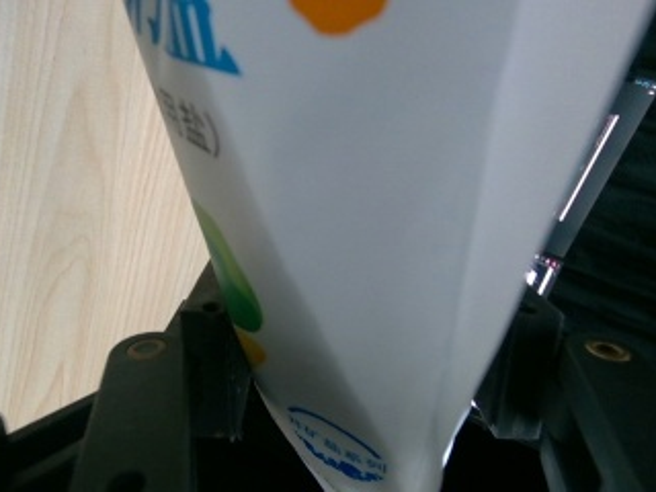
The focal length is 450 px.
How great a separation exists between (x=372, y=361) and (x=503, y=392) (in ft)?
0.098

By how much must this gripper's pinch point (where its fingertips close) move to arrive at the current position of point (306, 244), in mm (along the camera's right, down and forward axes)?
(-7, -7, -53)

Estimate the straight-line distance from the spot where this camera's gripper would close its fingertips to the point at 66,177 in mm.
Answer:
158

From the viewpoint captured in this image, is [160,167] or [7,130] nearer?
[7,130]

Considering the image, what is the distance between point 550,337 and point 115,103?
21.2 centimetres

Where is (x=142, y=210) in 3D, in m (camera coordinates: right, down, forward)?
(-0.111, -0.022, 0.262)

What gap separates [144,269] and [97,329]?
4.6 centimetres

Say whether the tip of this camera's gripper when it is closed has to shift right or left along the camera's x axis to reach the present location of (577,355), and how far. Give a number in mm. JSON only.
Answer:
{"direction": "right", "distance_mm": 34}

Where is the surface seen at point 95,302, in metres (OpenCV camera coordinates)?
(-0.136, 0.033, 0.255)

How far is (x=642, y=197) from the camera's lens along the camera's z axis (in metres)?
1.865

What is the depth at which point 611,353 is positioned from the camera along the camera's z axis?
0.073 meters

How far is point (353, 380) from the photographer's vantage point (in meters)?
0.070

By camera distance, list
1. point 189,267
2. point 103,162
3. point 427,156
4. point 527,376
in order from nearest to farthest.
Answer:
point 427,156, point 527,376, point 103,162, point 189,267

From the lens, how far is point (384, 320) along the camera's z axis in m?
0.064

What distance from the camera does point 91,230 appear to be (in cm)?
23.0

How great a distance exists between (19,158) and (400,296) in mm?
183

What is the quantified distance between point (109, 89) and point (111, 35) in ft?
0.077

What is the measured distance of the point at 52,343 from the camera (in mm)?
235

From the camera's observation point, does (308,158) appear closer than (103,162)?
Yes

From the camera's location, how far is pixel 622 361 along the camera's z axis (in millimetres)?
69

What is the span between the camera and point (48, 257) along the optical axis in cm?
21.0

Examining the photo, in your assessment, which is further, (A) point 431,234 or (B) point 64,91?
(B) point 64,91

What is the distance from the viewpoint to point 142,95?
22.5 centimetres

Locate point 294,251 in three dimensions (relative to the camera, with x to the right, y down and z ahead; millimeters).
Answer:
(-5, 1, 61)

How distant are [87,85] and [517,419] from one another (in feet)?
0.678

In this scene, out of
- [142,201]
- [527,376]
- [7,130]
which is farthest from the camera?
[142,201]

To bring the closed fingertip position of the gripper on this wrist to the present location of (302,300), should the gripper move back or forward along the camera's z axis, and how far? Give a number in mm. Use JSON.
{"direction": "back", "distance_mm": 48}
